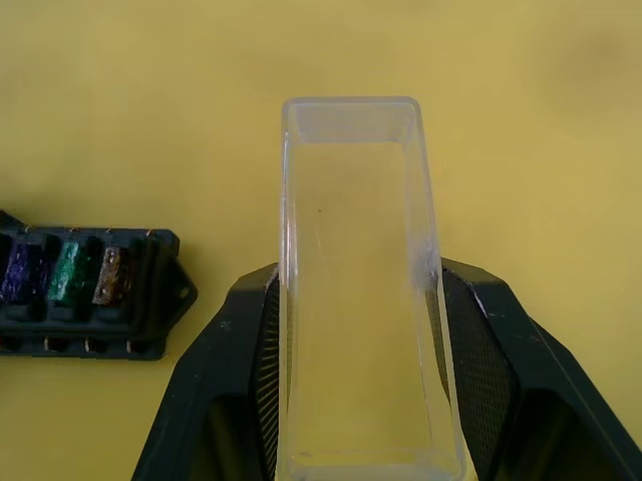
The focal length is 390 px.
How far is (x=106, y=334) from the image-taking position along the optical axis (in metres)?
0.137

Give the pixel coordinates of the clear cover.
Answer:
[357,282]

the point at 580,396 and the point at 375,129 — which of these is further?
the point at 375,129

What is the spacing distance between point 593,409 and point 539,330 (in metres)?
0.013

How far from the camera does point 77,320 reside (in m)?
0.133

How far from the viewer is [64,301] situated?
13.1cm

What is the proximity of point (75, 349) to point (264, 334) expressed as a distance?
0.362 feet

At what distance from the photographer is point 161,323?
0.147m

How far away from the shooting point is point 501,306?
0.069 m

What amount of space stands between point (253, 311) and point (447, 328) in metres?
0.041

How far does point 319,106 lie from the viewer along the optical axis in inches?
4.27

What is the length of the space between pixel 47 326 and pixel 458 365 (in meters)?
0.132

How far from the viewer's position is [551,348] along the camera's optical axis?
63 millimetres

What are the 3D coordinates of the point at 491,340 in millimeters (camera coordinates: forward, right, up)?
(64, 28, -17)

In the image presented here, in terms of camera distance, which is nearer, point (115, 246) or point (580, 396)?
point (580, 396)

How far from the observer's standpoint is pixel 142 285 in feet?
0.461

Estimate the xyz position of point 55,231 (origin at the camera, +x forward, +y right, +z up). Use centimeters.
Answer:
(14.2, -9.5, 0.2)

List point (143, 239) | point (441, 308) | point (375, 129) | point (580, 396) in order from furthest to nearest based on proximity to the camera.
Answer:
point (143, 239) > point (375, 129) > point (441, 308) > point (580, 396)
